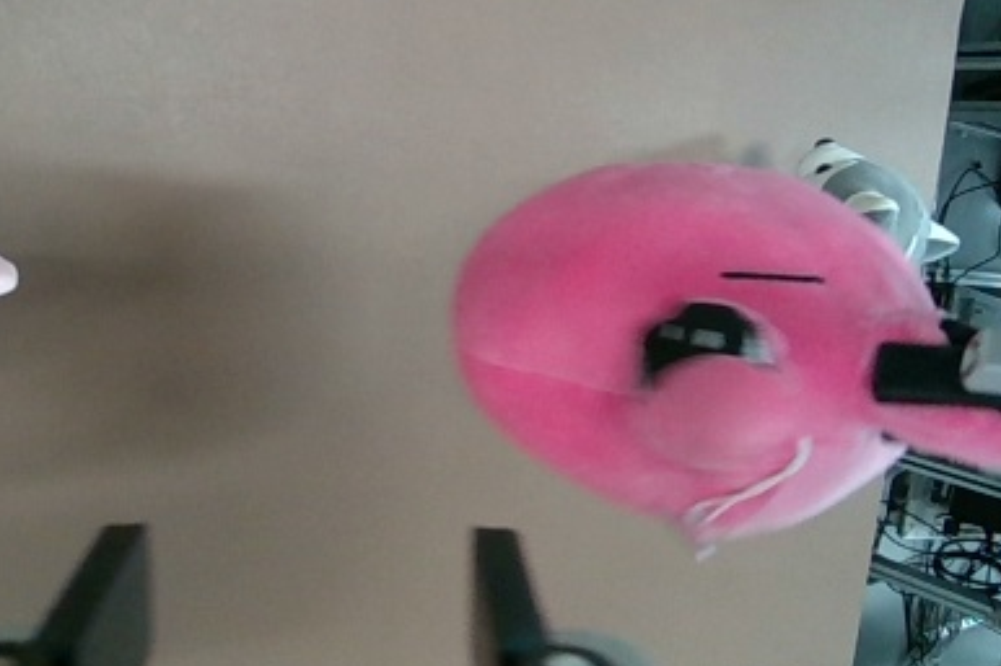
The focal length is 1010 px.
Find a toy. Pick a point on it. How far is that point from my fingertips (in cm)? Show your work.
Where the fingertips would meet: pixel (308, 616), depth ≈ 16.4 cm
Toy: pixel (698, 353), depth ≈ 34.6 cm
Forward = object depth − fingertip depth = 34.6 − 16.4 = 18.2 cm
Right of the fingertips ≈ 12.3 cm
Down from the fingertips ≈ -2.2 cm
Total distance = √(forward² + right² + down²) = √(18.2² + 12.3² + (-2.2)²) = 22.1 cm
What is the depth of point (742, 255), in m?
0.35
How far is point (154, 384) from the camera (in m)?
0.58
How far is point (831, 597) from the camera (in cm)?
109.2
